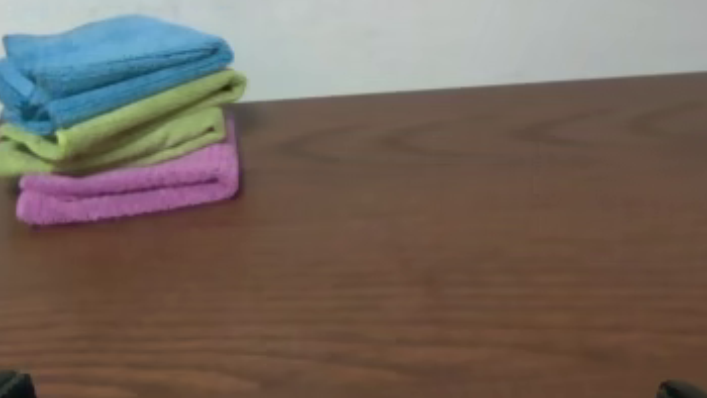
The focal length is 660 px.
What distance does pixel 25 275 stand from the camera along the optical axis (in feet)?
1.350

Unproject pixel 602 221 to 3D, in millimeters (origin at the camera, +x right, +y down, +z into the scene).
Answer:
(162, 14, 432)

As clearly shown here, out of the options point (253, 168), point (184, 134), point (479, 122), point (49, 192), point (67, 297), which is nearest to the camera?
point (67, 297)

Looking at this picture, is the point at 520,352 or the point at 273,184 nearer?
the point at 520,352

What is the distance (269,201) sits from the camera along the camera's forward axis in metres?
0.473

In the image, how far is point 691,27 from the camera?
63.5cm

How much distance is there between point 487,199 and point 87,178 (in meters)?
0.281

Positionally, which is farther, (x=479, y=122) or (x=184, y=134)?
(x=479, y=122)

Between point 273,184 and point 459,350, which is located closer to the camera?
point 459,350

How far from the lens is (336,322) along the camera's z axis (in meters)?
0.363

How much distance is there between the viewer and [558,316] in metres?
0.358

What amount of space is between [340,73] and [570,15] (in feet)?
0.749

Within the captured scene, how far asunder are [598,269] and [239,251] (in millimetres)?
220

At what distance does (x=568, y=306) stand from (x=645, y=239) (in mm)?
87

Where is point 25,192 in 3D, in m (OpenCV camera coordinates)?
(-0.231, -0.004, 0.455)

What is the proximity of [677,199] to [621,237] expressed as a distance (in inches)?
2.59

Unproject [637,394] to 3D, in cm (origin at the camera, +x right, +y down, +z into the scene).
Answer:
(13.2, 9.1, 31.1)

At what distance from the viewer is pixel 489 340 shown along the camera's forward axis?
1.132 feet

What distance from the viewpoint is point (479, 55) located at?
644 millimetres

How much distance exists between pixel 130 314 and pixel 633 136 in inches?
15.84

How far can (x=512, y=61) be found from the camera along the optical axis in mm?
647

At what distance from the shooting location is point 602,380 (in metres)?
0.319

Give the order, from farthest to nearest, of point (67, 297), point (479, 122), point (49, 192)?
point (479, 122), point (49, 192), point (67, 297)
